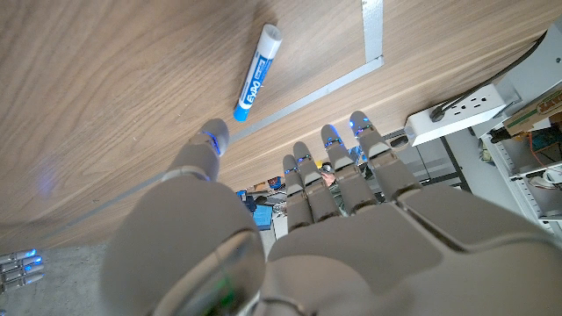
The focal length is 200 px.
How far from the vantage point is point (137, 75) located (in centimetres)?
19.3

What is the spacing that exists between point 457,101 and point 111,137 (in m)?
0.538

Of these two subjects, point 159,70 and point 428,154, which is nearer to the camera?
point 159,70

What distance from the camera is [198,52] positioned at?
0.608ft

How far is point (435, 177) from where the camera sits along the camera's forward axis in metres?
1.736

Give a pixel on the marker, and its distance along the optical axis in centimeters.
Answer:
[255, 73], 20.3 centimeters

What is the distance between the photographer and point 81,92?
19.4cm

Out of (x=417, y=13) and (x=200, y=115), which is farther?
(x=200, y=115)

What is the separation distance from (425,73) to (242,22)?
0.278 metres

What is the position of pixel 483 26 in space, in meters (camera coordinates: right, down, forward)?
(0.247, -0.150, 0.233)

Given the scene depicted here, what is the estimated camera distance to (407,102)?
357 mm

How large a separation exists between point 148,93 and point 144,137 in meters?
0.091

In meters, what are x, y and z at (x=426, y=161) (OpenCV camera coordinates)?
(1.387, -0.013, 1.811)

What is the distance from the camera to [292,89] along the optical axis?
10.22 inches

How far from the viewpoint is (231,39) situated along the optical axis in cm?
18.1

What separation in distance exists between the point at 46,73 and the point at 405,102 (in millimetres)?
473

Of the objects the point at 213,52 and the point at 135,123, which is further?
the point at 135,123

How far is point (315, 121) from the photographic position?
0.346 meters
